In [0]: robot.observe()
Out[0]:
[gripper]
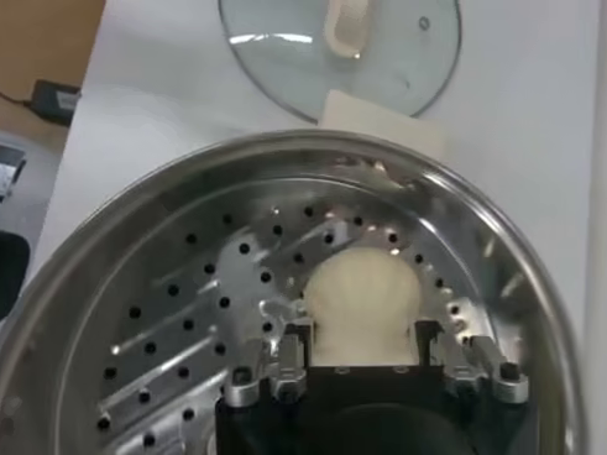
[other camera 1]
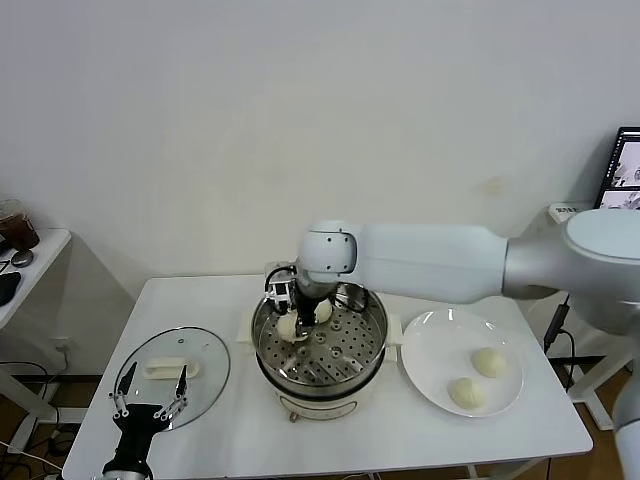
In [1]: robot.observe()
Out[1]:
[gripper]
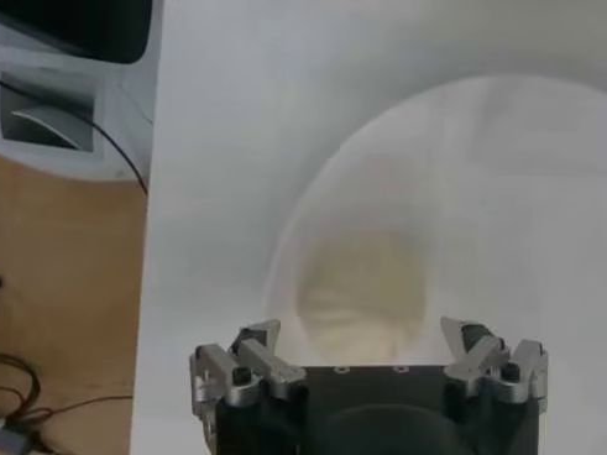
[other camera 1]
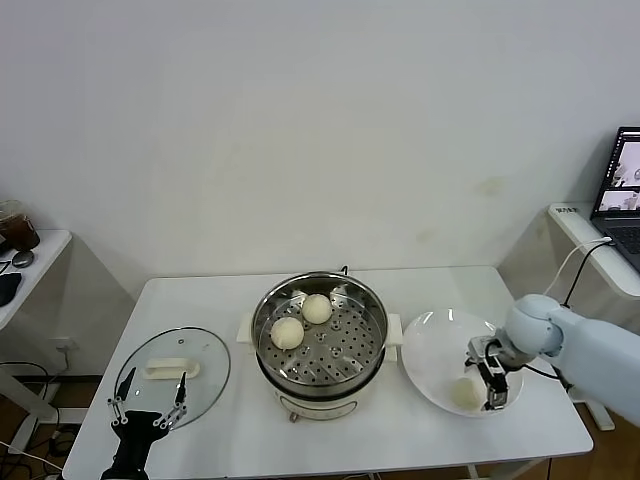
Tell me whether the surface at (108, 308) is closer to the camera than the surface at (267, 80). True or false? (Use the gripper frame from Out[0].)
true
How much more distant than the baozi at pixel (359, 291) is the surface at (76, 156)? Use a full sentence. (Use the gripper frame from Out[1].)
Behind the baozi at pixel (359, 291), at a greater camera distance, sits the surface at (76, 156), by 58.8 cm.
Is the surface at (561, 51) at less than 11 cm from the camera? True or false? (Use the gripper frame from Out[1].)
false
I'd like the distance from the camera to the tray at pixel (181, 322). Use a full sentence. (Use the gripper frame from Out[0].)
The depth of the tray at pixel (181, 322) is 25.6 cm.
